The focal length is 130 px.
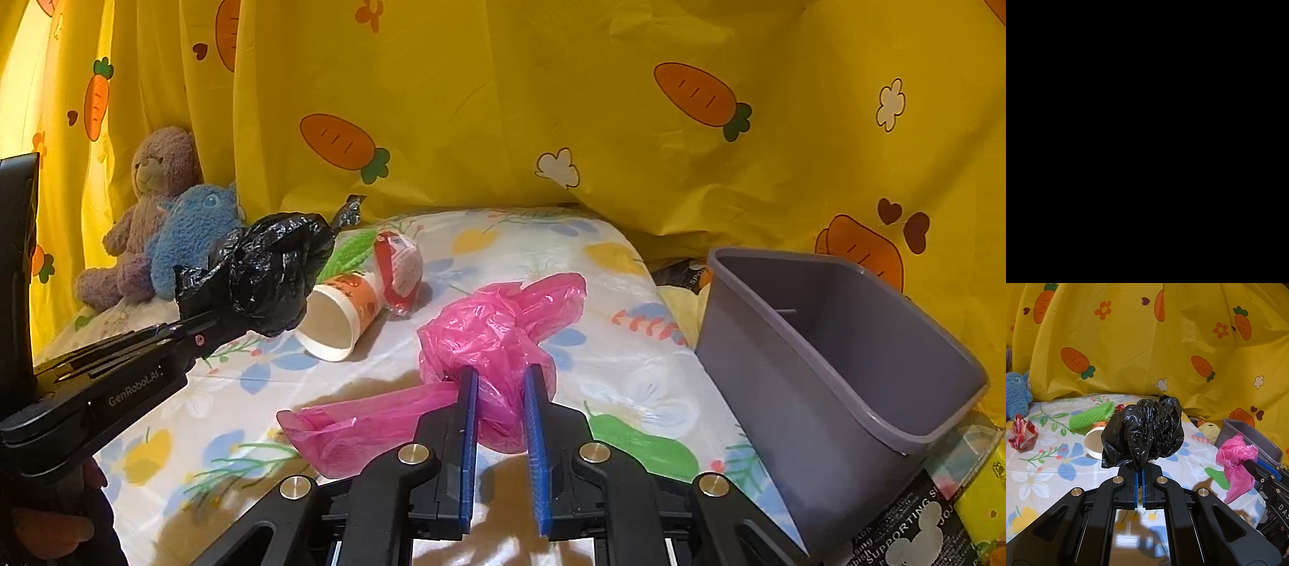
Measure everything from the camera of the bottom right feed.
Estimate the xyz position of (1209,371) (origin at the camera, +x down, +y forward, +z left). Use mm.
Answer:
(-260, 568, -310)

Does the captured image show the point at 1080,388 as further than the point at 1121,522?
Yes

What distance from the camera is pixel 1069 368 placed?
40.9 cm

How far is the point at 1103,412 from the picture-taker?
0.268 m

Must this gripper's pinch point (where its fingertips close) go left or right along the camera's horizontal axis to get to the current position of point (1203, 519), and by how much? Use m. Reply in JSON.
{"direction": "right", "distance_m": 0.037}

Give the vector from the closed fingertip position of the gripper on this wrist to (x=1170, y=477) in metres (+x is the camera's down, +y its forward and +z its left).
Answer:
(0.072, 0.116, -0.055)

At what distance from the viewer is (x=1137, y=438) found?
9.9 centimetres

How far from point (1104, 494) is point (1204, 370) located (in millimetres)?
657

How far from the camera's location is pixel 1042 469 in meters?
0.184

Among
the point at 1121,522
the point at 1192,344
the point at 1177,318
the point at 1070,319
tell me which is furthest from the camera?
the point at 1192,344

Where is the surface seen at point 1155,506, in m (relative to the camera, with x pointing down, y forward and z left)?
(0.049, 0.068, -0.005)

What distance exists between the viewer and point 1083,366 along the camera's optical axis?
0.439 m

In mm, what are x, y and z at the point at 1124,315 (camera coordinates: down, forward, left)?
(-356, 319, 68)

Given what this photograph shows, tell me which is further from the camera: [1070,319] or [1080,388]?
[1080,388]

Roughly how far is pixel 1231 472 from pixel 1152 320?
43.9 centimetres

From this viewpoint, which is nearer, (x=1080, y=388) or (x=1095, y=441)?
(x=1095, y=441)

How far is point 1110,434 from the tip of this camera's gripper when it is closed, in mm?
43

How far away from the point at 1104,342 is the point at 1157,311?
0.217 meters

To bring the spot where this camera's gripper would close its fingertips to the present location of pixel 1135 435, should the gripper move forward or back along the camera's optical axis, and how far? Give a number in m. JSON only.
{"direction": "back", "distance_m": 0.031}

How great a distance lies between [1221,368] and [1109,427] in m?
0.682

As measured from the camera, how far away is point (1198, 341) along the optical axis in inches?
19.14

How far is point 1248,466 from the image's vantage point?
0.123m

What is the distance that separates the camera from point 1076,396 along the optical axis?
465 millimetres

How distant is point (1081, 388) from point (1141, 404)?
0.455 metres

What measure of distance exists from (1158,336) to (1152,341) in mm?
29

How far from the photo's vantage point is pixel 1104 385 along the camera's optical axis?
1.598 ft

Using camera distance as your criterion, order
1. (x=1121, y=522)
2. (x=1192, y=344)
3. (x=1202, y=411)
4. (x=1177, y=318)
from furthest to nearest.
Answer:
(x=1202, y=411), (x=1192, y=344), (x=1177, y=318), (x=1121, y=522)
